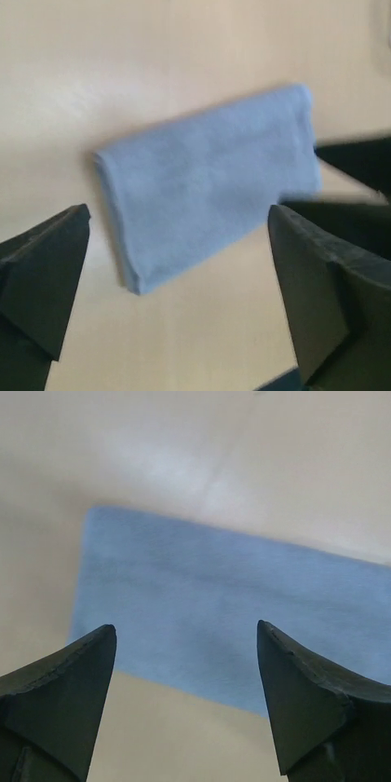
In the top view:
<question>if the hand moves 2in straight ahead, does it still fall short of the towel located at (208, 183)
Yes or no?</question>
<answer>Yes</answer>
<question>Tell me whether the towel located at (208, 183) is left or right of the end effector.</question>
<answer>Right</answer>
